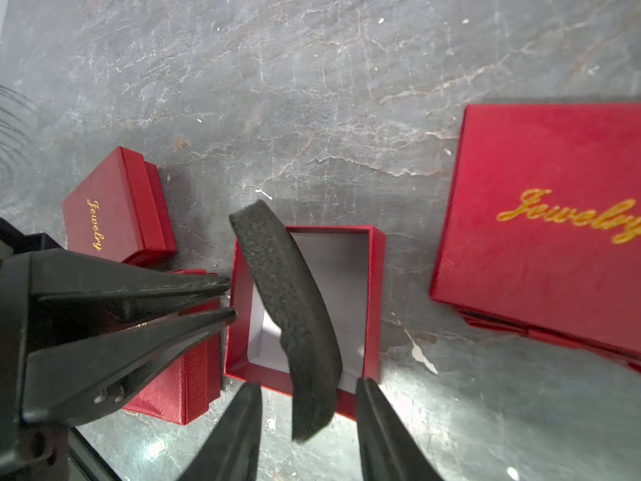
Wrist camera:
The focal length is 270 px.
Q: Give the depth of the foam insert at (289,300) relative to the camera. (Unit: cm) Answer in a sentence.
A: The distance from the camera to the foam insert at (289,300) is 9.2 cm.
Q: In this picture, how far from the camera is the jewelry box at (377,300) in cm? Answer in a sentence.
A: The jewelry box at (377,300) lies at roughly 13.9 cm from the camera.
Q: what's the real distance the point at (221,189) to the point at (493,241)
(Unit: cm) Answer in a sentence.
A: From the point at (221,189) to the point at (493,241) it is 17.5 cm.
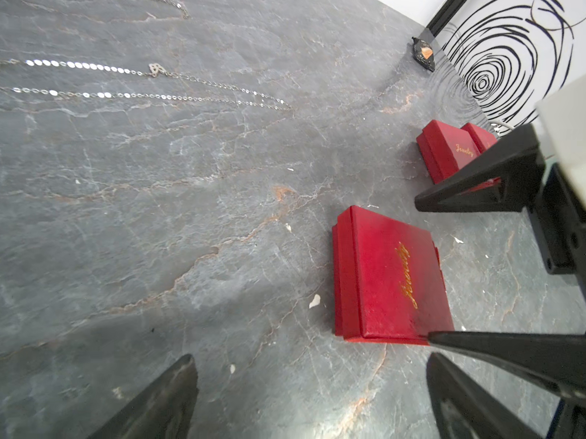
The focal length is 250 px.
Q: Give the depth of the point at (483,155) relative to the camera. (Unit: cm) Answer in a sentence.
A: The distance from the camera to the point at (483,155) is 15.5 cm.
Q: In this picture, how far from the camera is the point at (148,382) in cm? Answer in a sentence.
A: The point at (148,382) lies at roughly 11.9 cm from the camera.
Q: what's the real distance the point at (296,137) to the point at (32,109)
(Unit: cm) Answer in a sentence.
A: From the point at (296,137) to the point at (32,109) it is 17.1 cm.
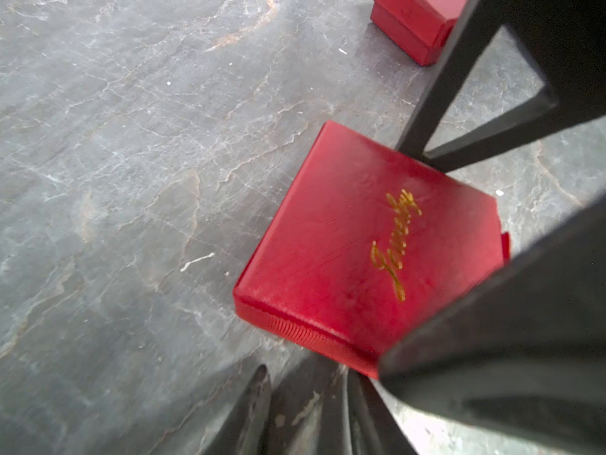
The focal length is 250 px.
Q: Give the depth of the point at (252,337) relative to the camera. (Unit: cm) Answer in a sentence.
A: The distance from the camera to the point at (252,337) is 10.6 cm.
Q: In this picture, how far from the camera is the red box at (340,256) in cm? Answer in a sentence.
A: The red box at (340,256) lies at roughly 8.1 cm from the camera.
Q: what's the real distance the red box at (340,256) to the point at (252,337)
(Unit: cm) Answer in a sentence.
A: From the red box at (340,256) to the point at (252,337) it is 5.4 cm.
